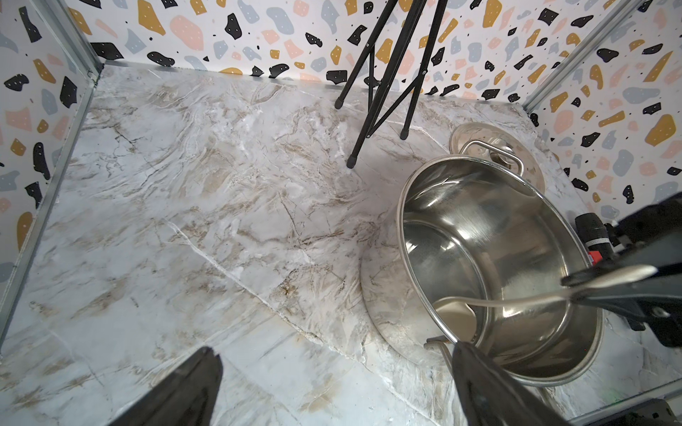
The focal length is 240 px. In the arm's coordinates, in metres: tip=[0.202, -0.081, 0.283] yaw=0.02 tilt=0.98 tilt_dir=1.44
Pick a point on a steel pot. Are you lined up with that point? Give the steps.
Steel pot: pixel (472, 235)
Going straight down, the gripper lands at: (291, 359)
Error right in the image ≈ 0.311 m
Error up in the image ≈ 0.190 m
Image right, in the arm's axes = (cos(yaw), sin(yaw)) = (cos(0.02), sin(0.02)) = (1.000, 0.020)
Image up, in the arm's axes = (-sin(yaw), cos(yaw)) = (-0.020, 1.000)
Move = error right × image right + error up × image up = 0.311 × (1.000, 0.020) + 0.190 × (-0.020, 1.000) = (0.307, 0.196) m
New position = tip + move = (0.202, -0.081) + (0.307, 0.196) = (0.509, 0.115) m
Distance to move = √(0.307² + 0.196²) = 0.364 m
Lined up (within 0.02 m)? 0.364 ≥ 0.02, so no
